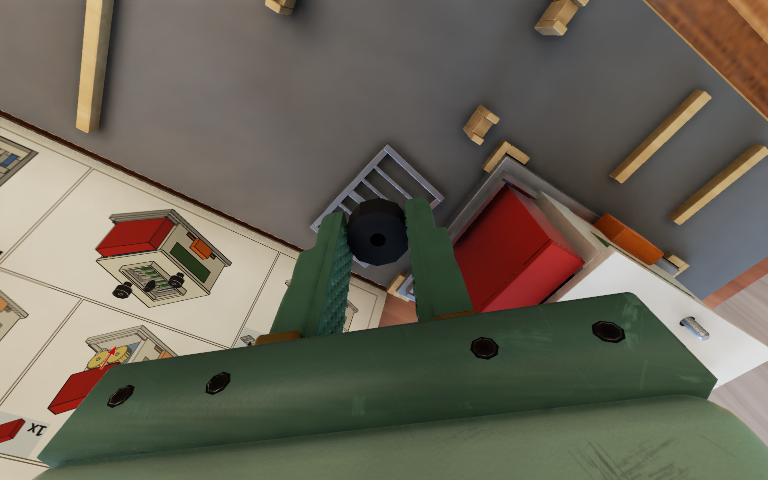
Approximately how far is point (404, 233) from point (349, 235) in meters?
0.023

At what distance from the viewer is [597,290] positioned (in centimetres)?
18.0

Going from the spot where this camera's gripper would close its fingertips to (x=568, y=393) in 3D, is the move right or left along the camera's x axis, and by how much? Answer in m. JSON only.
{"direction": "right", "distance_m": 0.030}

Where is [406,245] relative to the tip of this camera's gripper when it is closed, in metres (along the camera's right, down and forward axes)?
(0.012, 0.010, -0.010)

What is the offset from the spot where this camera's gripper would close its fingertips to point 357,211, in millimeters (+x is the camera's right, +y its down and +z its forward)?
(-9, -5, -11)

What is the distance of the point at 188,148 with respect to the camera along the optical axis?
241 millimetres

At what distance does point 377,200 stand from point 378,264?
2.9 centimetres

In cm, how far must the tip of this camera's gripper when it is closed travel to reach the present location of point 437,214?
12.6

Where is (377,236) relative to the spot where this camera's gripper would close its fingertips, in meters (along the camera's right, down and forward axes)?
(0.000, 0.006, -0.002)

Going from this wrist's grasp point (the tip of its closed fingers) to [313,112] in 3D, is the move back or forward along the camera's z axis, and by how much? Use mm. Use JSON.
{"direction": "forward", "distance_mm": 75}

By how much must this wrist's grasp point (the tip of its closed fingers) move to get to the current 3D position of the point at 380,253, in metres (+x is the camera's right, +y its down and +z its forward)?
(0.001, 0.013, -0.007)

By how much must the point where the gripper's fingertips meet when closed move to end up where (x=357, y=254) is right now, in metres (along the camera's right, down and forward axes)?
(-0.009, 0.014, -0.007)

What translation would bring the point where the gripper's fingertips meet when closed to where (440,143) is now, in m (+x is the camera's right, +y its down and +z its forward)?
(0.044, -0.063, 0.086)

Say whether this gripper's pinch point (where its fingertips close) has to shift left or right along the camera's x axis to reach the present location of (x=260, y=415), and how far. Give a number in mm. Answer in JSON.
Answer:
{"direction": "left", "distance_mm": 18}

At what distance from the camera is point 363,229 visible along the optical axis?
0.138 meters

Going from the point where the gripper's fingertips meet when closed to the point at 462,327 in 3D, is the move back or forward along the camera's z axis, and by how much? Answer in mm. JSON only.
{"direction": "back", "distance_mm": 90}

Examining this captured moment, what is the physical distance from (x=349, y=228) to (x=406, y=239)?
2.5 centimetres

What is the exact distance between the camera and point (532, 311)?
62mm

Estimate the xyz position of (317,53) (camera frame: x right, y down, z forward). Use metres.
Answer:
(-0.042, -0.119, 0.208)

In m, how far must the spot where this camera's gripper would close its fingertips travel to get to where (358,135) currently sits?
0.108
